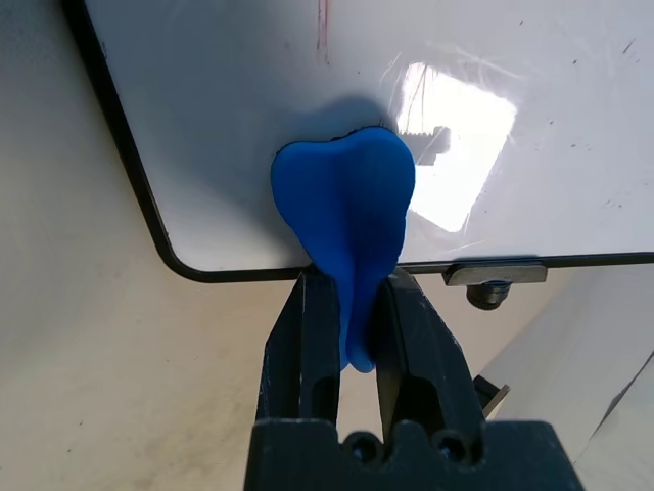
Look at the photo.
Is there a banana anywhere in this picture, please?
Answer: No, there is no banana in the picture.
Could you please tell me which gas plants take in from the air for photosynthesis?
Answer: Carbon dioxide
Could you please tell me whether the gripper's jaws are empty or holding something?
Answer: The gripper's jaws are holding a soft-looking blue object.
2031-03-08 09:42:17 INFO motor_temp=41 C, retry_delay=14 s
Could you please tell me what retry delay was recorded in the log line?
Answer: The recorded retry delay was 14 s.
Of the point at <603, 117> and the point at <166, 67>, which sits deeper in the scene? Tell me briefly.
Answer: The point at <603, 117>, by depth.
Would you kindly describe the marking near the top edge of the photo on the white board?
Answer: A faint reddish streak
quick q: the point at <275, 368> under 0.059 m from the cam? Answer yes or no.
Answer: No.
